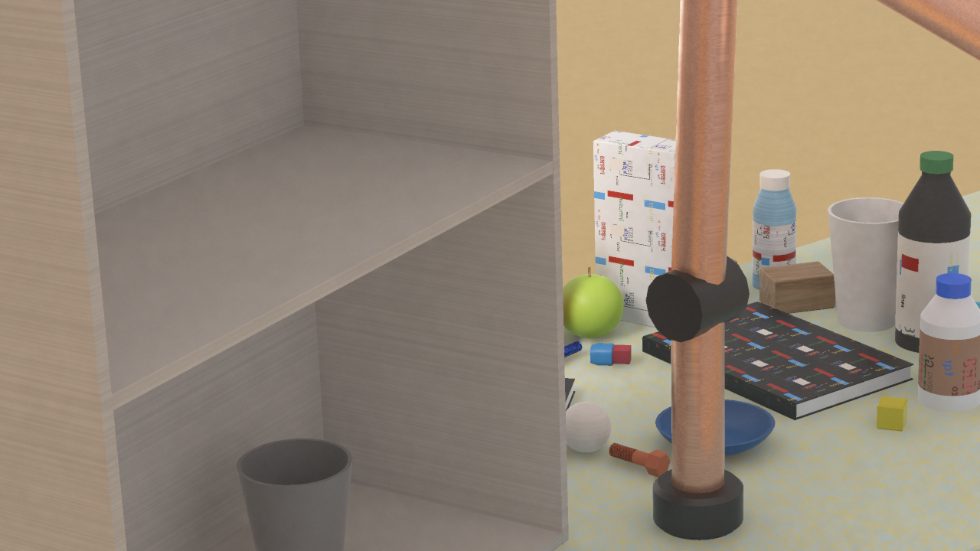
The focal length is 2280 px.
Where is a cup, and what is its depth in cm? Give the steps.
Position in the image: (865, 262)
Edge pixels: (857, 330), (866, 197)
Apparent size = sqrt((866 - 857)**2 + (330 - 197)**2) = 133 px
Physical size ~ 13.0 cm
Distance = focal length * physical size / apparent size = 2280 * 13.0 / 133 = 222.9 cm
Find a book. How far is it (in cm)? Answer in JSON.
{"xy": [795, 363], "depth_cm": 206.1}
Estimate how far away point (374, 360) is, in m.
1.812
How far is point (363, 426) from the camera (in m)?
1.839
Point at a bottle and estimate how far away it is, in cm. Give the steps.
Position in the image: (950, 347)
Edge pixels: (948, 273), (948, 411)
Apparent size = 411 - 273 = 138 px
Physical size ~ 12.1 cm
Distance = focal length * physical size / apparent size = 2280 * 12.1 / 138 = 199.9 cm
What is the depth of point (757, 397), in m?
2.013
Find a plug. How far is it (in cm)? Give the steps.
Position in the image: (610, 353)
Edge pixels: (590, 354), (631, 354)
Apparent size = 631 - 590 = 41 px
Physical size ~ 3.7 cm
Distance = focal length * physical size / apparent size = 2280 * 3.7 / 41 = 205.8 cm
